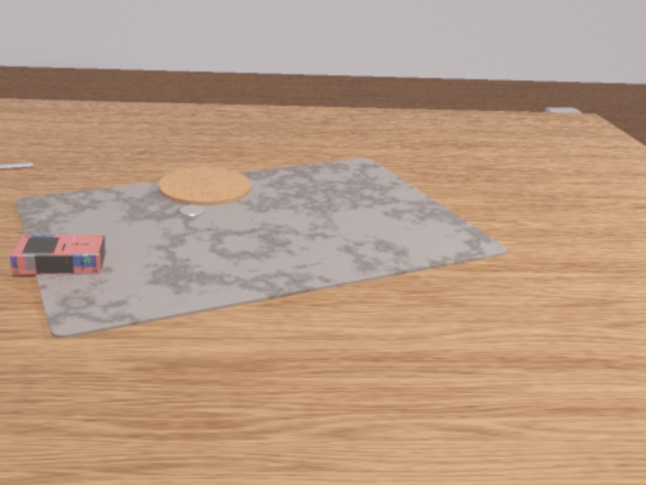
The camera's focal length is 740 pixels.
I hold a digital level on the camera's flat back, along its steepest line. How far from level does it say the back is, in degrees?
64 deg.

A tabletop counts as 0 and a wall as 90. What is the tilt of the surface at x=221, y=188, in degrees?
0 deg.

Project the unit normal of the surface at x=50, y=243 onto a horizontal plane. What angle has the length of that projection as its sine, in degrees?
0 deg.

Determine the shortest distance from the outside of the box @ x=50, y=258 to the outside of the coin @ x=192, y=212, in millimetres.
92 mm.

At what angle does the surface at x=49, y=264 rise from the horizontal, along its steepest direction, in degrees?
90 deg.

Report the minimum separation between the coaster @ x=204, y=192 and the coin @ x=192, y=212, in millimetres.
4 mm.

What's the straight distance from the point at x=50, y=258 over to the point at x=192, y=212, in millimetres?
148 mm.

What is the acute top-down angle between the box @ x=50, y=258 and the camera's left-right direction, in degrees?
9 deg.

